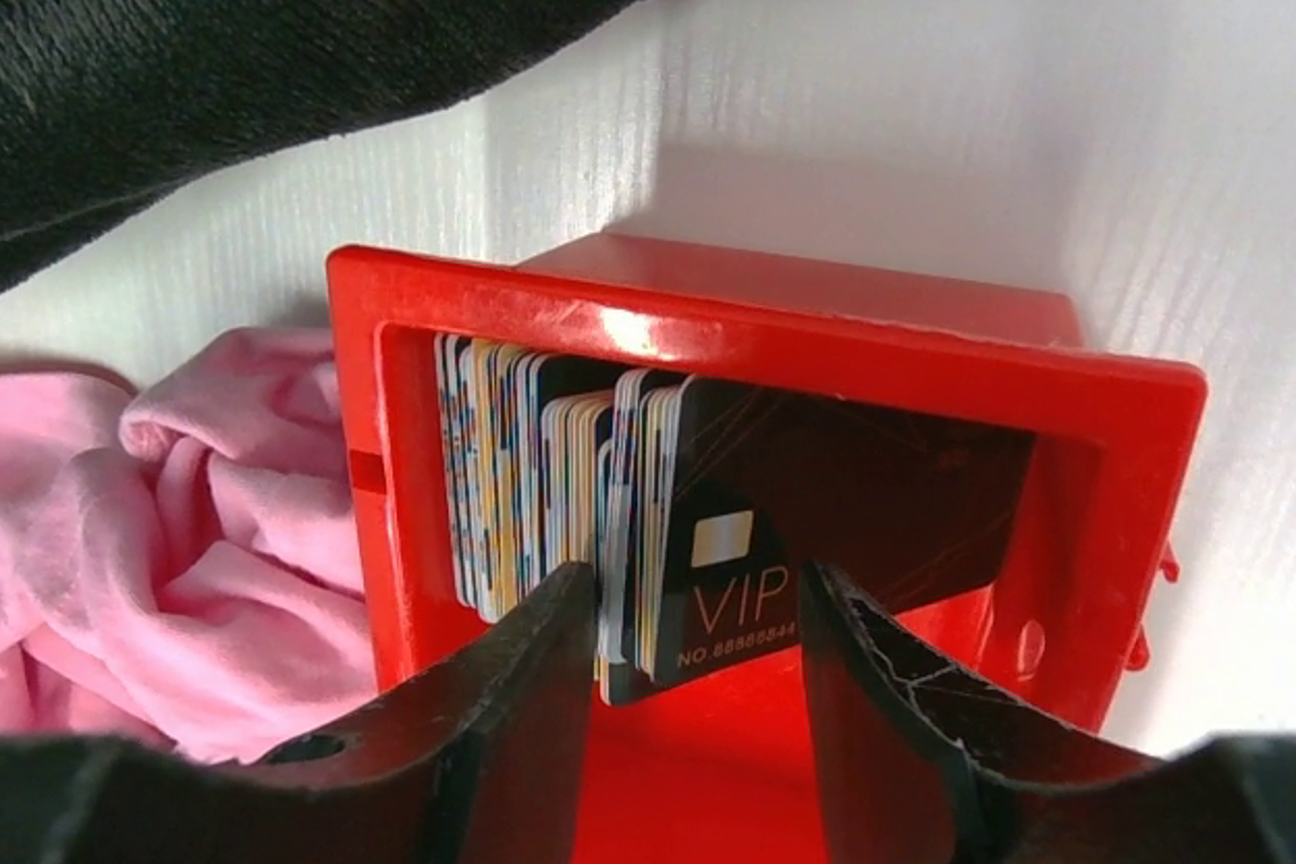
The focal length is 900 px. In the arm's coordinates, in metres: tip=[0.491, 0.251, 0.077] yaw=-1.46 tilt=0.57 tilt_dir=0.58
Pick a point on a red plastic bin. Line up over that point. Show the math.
Red plastic bin: at (698, 846)
Going straight down, the gripper lands at: (694, 575)
Error right in the picture ≈ -0.014 m
Error up in the picture ≈ -0.104 m
Picture right, in the arm's axes = (cos(yaw), sin(yaw)) = (cos(-1.46), sin(-1.46)) = (0.111, -0.994)
Picture up, in the arm's axes = (-sin(yaw), cos(yaw)) = (0.994, 0.111)
Move = error right × picture right + error up × picture up = -0.014 × (0.111, -0.994) + (-0.104) × (0.994, 0.111) = (-0.105, 0.002) m
Goal = tip + move = (0.491, 0.251) + (-0.105, 0.002) = (0.386, 0.253) m
Distance to move = √((-0.105)² + 0.002²) = 0.105 m
Already lined up (within 0.02 m)? 0.105 ≥ 0.02, so no
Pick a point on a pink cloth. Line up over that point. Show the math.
Pink cloth: at (94, 555)
Going straight down, the gripper lands at: (694, 575)
Error right in the picture ≈ -0.141 m
Error up in the picture ≈ -0.020 m (measured parallel to the ground, though from here the point appears above the landing spot)
Picture right, in the arm's axes = (cos(yaw), sin(yaw)) = (cos(-1.46), sin(-1.46)) = (0.111, -0.994)
Picture up, in the arm's axes = (-sin(yaw), cos(yaw)) = (0.994, 0.111)
Move = error right × picture right + error up × picture up = -0.141 × (0.111, -0.994) + (-0.020) × (0.994, 0.111) = (-0.036, 0.138) m
Goal = tip + move = (0.491, 0.251) + (-0.036, 0.138) = (0.455, 0.389) m
Distance to move = √((-0.036)² + 0.138²) = 0.143 m
Already lined up (within 0.02 m)? 0.143 ≥ 0.02, so no
